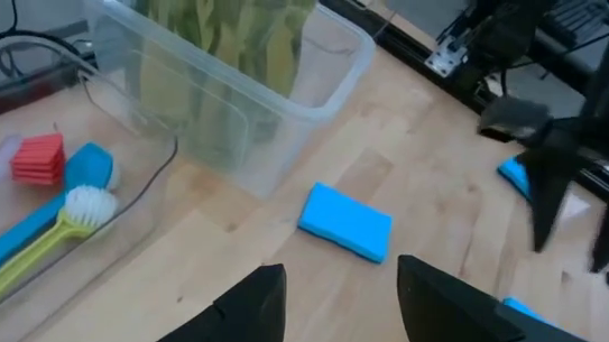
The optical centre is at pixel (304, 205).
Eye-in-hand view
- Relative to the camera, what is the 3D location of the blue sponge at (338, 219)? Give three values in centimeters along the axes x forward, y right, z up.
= (40.9, 3.7, -1.5)
